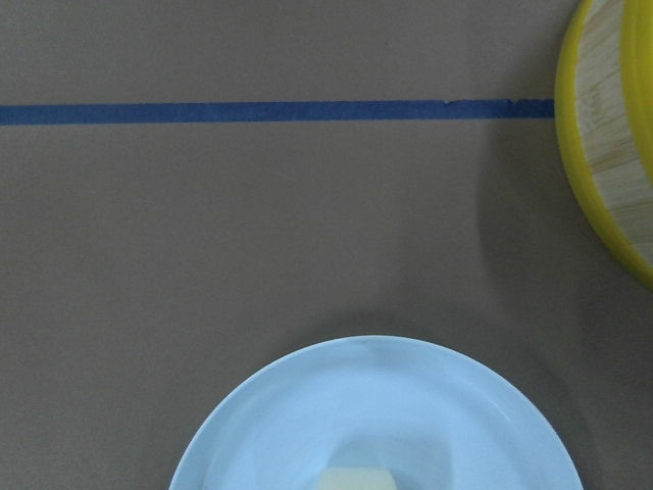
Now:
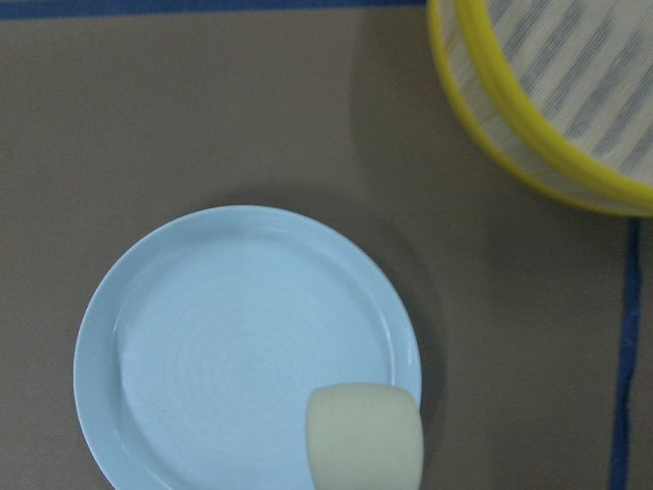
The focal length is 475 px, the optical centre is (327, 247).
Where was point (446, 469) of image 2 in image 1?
out of view
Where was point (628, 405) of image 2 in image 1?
out of view
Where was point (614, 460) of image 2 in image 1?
out of view
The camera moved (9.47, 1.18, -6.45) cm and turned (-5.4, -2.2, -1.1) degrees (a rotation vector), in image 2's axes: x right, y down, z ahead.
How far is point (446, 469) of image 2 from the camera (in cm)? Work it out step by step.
Same point in image 1: out of view, so can't triangulate
Depth ≈ 29.0 cm
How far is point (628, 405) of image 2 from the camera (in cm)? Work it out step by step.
Same point in image 1: out of view, so can't triangulate
Depth ≈ 28.5 cm
